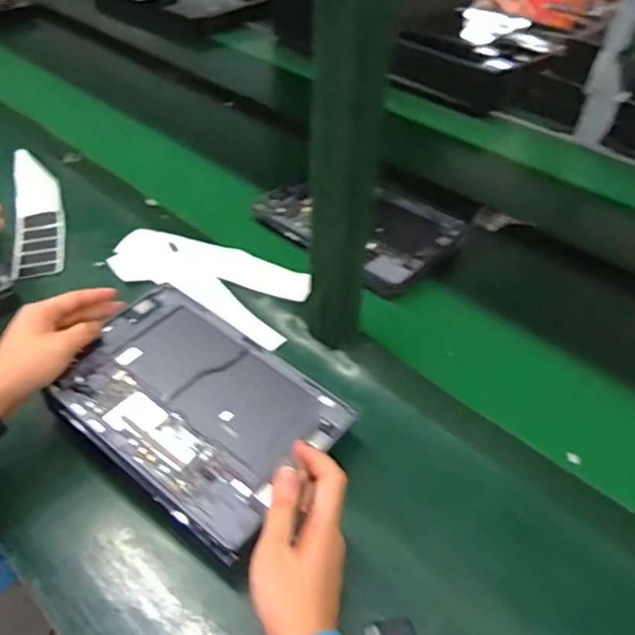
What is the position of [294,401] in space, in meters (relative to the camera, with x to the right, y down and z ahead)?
(-0.021, 0.078, 0.535)

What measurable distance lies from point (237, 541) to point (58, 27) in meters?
1.421

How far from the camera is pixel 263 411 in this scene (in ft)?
1.726

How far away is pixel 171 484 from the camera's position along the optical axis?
0.463 m

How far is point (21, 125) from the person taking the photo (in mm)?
1146

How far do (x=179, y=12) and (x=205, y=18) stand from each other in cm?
6.4

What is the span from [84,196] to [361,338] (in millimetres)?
478

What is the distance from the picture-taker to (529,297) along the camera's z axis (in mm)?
1009

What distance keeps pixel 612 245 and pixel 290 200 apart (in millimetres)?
534

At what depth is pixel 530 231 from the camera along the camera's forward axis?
3.283 feet

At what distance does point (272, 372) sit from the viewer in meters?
0.556

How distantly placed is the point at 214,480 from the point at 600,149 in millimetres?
908

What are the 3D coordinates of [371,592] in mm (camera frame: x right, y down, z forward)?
(41, 208, 439)

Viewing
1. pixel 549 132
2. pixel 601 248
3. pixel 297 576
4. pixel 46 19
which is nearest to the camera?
pixel 297 576

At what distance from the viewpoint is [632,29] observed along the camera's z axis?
2.901ft

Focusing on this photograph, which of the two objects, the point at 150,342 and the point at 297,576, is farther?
the point at 150,342

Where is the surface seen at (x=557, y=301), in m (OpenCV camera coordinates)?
(0.409, -0.027, 0.988)

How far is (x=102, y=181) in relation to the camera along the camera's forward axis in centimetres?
86.4

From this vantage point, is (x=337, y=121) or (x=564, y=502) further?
(x=564, y=502)

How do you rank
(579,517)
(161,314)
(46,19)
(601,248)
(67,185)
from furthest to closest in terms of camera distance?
(46,19)
(601,248)
(67,185)
(161,314)
(579,517)

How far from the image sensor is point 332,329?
602 millimetres

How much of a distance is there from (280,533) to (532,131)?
0.938 m

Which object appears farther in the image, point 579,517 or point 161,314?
point 161,314
